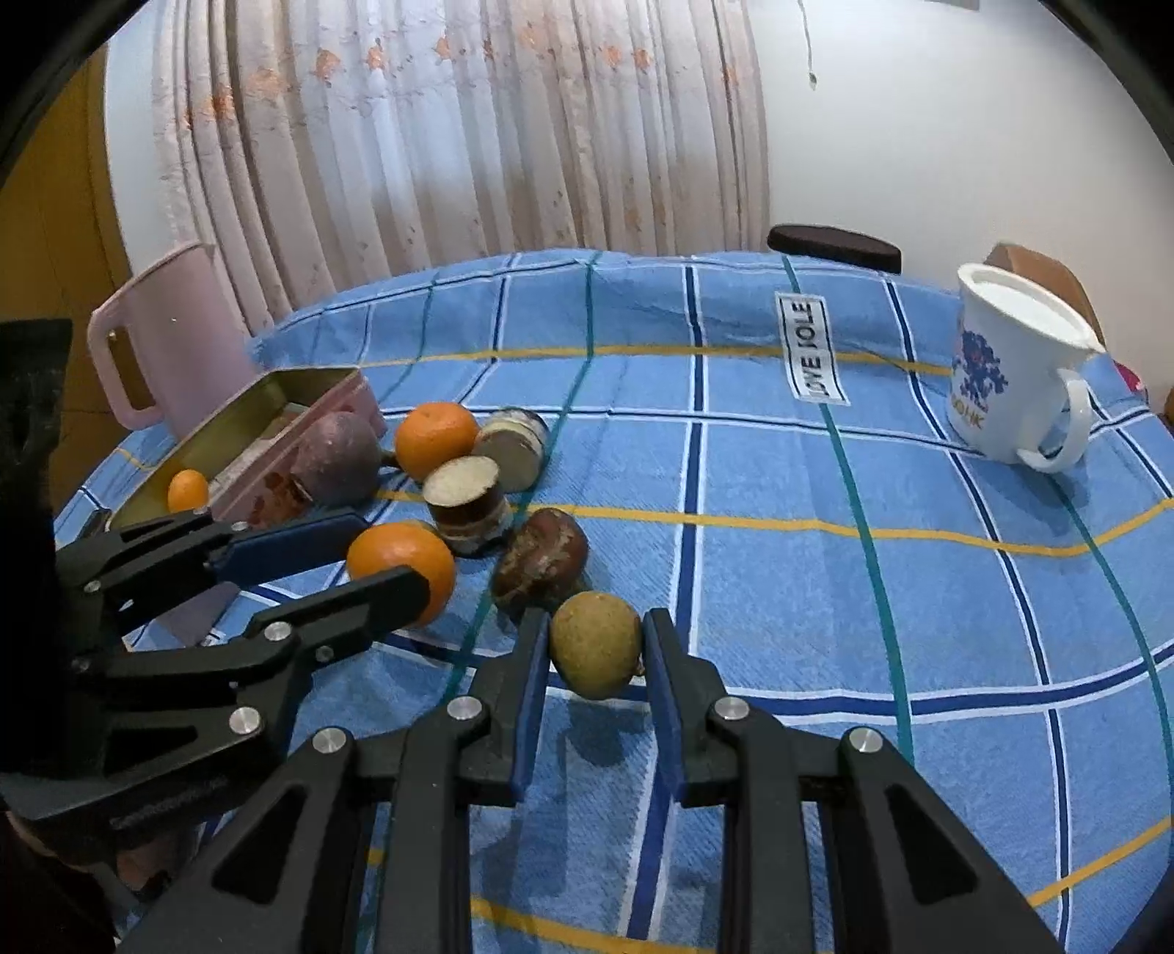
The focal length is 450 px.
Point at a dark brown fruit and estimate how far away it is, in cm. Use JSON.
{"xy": [540, 568], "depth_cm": 14.8}
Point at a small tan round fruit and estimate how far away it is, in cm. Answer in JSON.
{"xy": [593, 627], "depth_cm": 10.7}
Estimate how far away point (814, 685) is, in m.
0.123
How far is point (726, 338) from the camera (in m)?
0.285
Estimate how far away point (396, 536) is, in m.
0.135
